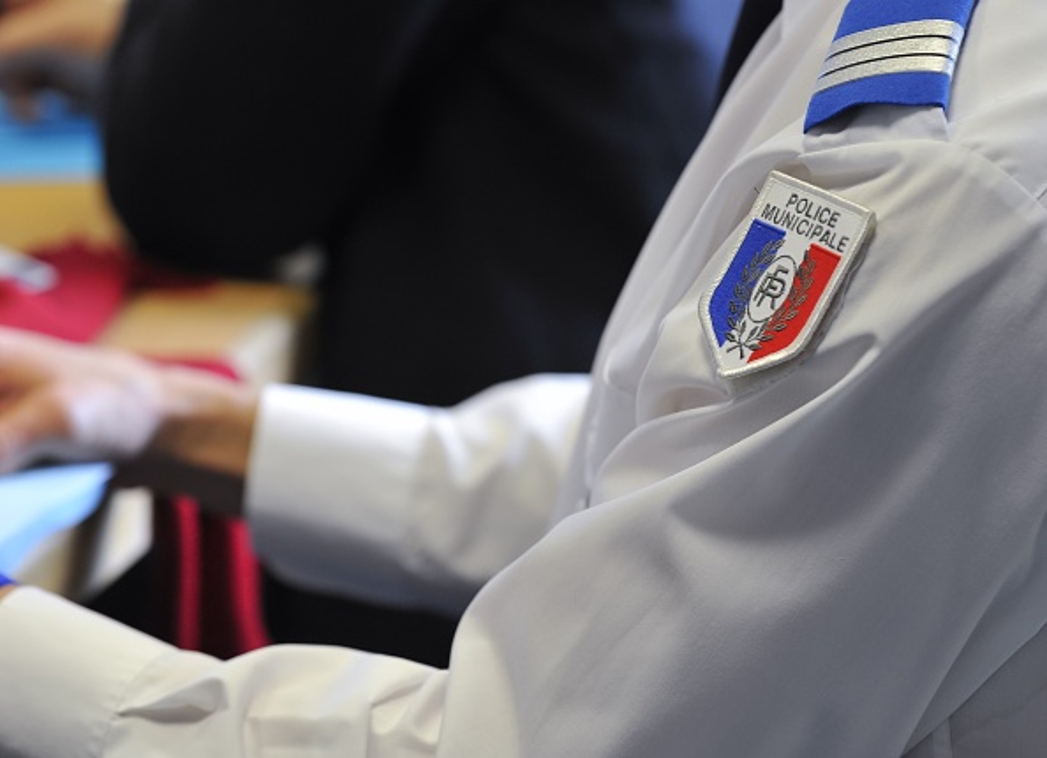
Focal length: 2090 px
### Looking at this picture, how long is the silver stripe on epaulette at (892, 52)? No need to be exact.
6 centimetres.

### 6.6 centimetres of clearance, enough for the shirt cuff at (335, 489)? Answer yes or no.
No.

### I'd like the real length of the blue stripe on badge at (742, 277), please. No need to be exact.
5 centimetres.

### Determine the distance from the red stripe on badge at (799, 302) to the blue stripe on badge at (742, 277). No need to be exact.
3 centimetres.

